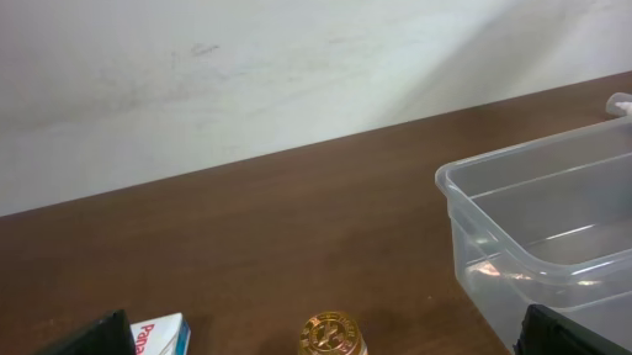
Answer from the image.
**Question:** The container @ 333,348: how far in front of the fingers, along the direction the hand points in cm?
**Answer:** 9.9 cm

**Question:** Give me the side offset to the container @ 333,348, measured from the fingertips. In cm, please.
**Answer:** 0.2 cm right

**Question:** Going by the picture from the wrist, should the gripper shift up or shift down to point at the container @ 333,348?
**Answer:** down

